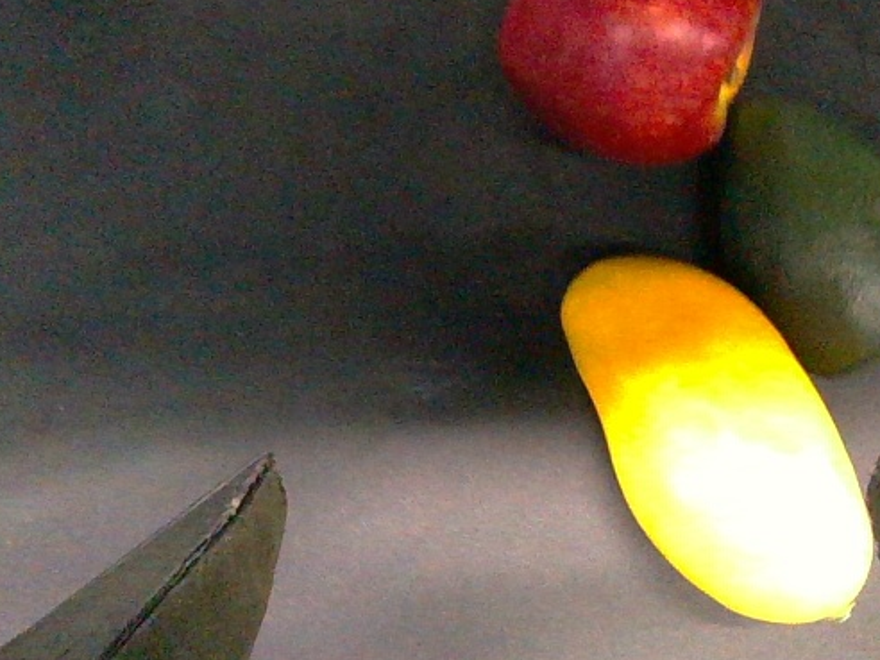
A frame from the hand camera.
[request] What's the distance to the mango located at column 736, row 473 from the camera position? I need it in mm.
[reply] 186 millimeters
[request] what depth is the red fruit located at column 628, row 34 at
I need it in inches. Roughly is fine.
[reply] 8 inches
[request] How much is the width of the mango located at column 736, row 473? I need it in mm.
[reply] 61 millimeters
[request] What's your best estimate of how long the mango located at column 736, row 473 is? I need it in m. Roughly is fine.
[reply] 0.11 meters
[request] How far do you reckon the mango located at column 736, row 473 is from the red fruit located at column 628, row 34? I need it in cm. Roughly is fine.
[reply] 13 centimeters
